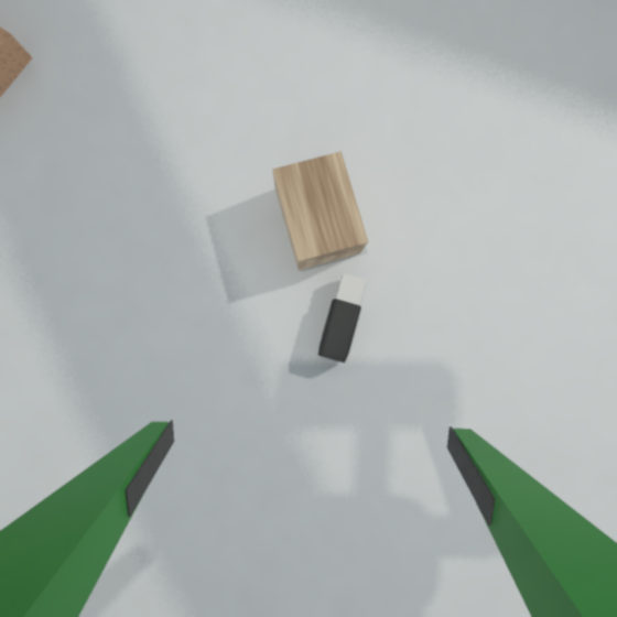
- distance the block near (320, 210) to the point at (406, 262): 66 millimetres
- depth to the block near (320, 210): 229 millimetres
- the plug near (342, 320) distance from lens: 239 millimetres
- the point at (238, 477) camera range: 243 millimetres
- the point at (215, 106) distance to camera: 263 millimetres
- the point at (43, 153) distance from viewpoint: 257 millimetres
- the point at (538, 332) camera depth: 256 millimetres
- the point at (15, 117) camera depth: 258 millimetres
